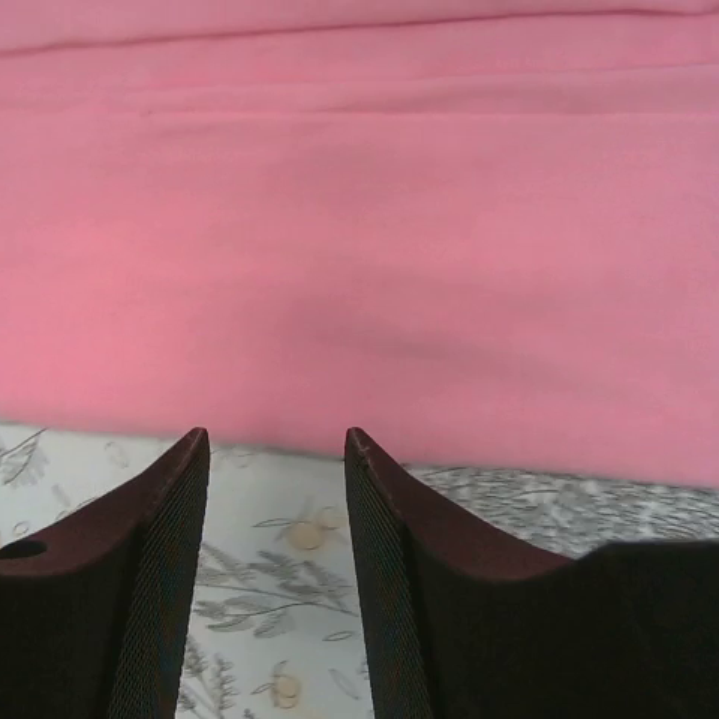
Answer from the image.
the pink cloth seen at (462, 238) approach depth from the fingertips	6.2 cm
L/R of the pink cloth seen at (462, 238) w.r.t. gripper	right
